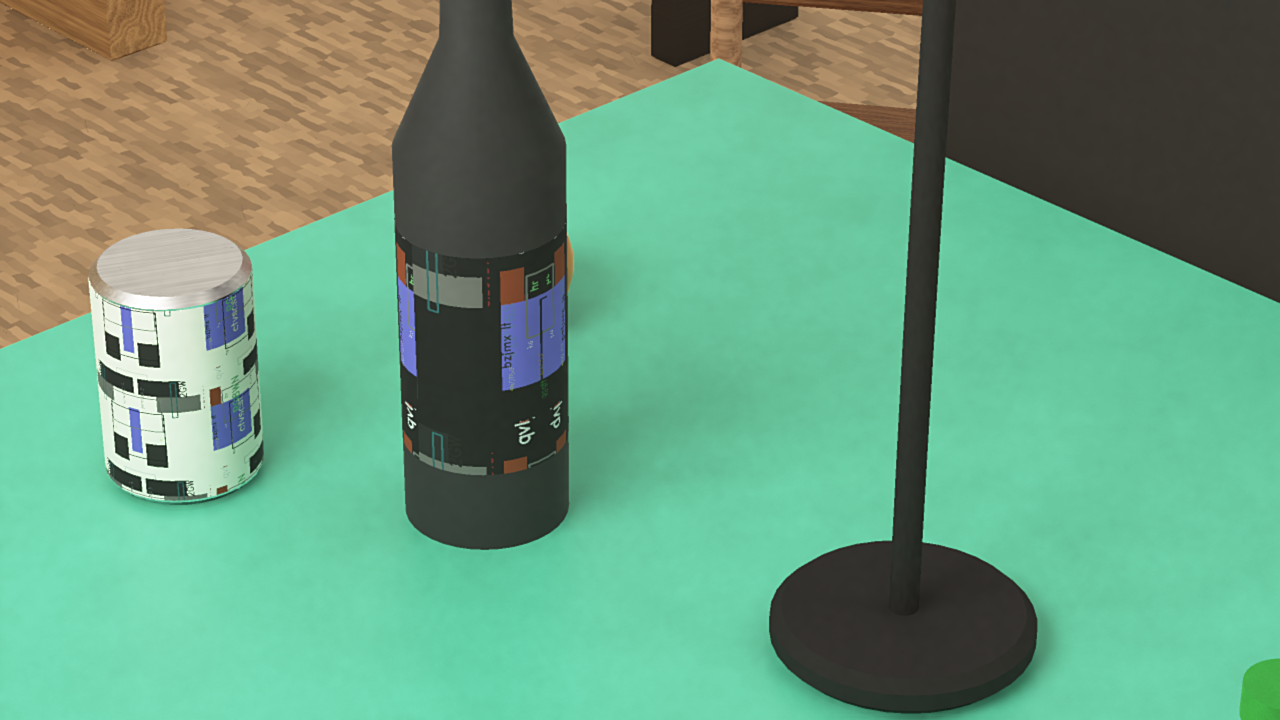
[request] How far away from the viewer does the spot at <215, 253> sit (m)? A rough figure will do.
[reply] 1.5 m
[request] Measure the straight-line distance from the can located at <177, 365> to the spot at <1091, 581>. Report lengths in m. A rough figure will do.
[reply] 0.4 m
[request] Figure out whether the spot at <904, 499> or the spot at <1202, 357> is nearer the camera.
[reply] the spot at <904, 499>
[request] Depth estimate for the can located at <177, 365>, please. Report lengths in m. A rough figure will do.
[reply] 1.5 m
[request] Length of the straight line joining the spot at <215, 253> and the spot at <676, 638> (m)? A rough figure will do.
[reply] 0.3 m
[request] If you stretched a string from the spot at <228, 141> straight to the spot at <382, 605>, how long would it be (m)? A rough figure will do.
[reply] 2.5 m
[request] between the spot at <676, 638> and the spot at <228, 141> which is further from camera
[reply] the spot at <228, 141>
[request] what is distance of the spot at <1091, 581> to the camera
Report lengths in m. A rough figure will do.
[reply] 1.5 m
